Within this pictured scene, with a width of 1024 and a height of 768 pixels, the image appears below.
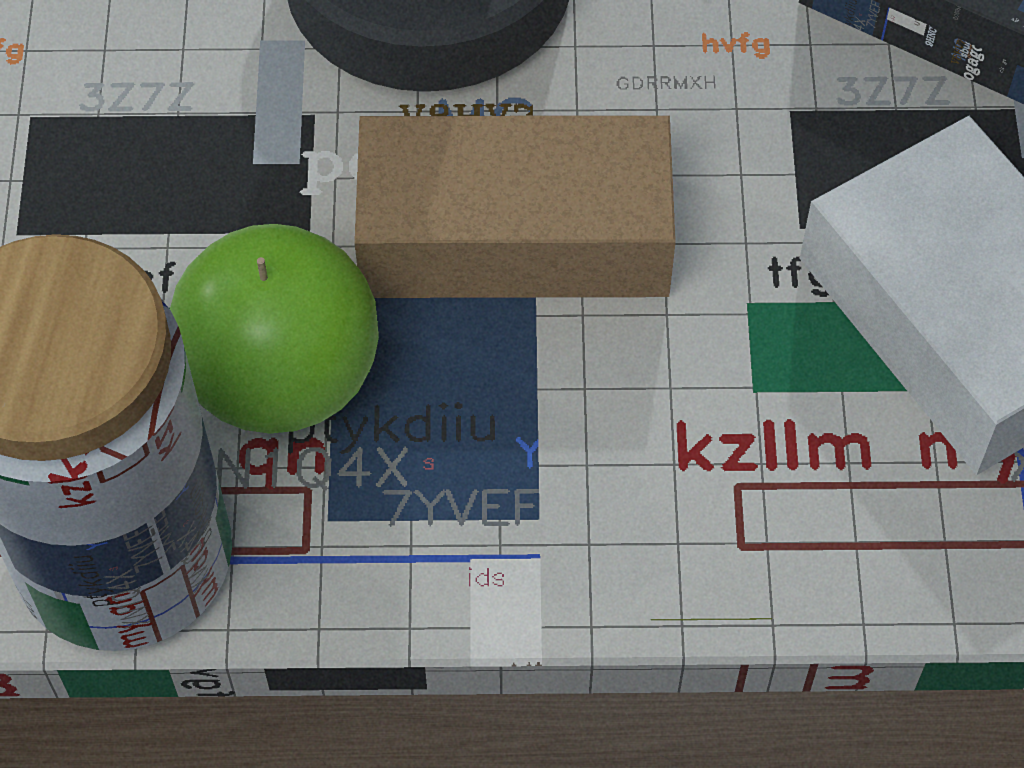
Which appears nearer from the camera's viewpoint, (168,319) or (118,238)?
(168,319)

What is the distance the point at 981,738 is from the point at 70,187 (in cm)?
88.5

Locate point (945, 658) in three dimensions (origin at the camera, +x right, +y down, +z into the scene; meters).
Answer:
(0.141, 0.089, 0.728)

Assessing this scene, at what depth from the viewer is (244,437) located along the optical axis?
76.7 cm

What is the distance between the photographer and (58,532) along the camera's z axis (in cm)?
64.6

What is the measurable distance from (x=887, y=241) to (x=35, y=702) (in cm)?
91.3

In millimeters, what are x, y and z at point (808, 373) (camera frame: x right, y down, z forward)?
(103, -4, 779)

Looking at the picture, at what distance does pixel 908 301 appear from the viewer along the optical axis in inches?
29.48

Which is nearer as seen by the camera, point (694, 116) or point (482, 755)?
point (694, 116)

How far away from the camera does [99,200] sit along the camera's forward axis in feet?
2.674

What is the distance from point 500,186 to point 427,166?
2.7 centimetres

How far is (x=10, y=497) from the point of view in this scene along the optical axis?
2.068ft

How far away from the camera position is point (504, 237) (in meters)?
0.763

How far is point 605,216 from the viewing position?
767mm

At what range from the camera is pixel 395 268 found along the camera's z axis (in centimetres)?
77.7

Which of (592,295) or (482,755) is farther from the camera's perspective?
(482,755)

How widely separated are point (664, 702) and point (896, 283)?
799 mm
